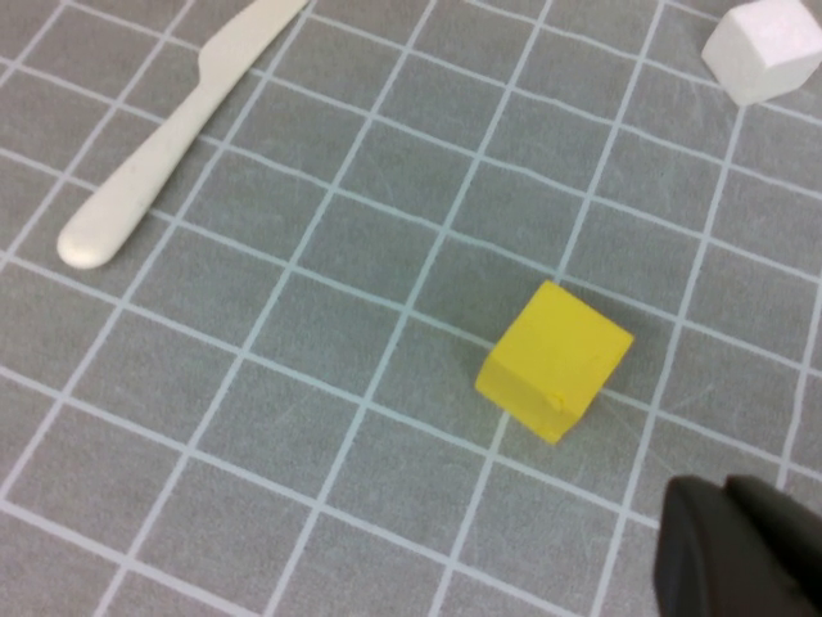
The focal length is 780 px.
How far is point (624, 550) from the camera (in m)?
0.255
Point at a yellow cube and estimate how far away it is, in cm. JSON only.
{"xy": [543, 373], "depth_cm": 24.1}
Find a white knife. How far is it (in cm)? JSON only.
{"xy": [107, 219], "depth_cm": 28.0}
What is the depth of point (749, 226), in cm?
30.8
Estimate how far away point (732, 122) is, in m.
0.328
